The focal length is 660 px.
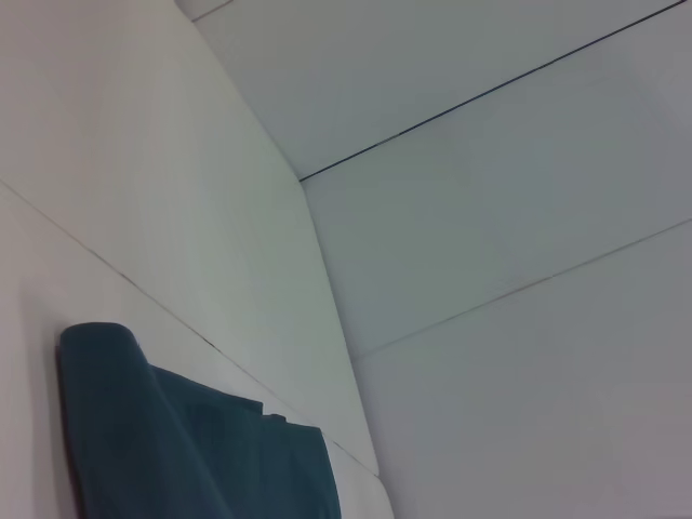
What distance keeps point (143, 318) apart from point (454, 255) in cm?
67.6

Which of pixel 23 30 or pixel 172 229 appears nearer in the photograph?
pixel 23 30

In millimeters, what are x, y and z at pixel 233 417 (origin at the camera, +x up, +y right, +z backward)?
(-118, -81, -504)

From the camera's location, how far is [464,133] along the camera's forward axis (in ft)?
3.798

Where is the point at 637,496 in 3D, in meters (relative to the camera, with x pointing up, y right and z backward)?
(-0.278, 0.356, -0.793)

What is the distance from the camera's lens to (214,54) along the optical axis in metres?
0.990

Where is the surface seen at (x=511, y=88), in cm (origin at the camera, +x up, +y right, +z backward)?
(30.9, 30.5, -116.6)

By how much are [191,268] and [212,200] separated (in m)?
0.148

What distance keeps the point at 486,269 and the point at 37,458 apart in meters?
0.802

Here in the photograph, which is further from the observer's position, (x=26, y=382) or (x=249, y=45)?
(x=249, y=45)

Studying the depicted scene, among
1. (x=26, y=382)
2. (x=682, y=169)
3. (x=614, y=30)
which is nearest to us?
(x=26, y=382)

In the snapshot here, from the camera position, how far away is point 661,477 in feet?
2.601

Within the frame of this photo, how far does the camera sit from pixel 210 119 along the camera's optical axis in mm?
828

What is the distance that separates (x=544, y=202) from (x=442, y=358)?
29.5 cm

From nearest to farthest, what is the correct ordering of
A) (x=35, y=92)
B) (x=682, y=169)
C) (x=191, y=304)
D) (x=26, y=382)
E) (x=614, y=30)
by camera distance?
(x=26, y=382)
(x=35, y=92)
(x=191, y=304)
(x=682, y=169)
(x=614, y=30)

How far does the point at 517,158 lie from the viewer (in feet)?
3.580

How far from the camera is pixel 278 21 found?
0.973 metres

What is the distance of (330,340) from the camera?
3.121 ft

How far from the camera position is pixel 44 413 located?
1.051 feet

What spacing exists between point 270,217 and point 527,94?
53.3 cm

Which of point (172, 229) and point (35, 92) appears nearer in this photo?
point (35, 92)

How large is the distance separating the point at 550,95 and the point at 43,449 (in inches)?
40.42

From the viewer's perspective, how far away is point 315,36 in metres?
1.007
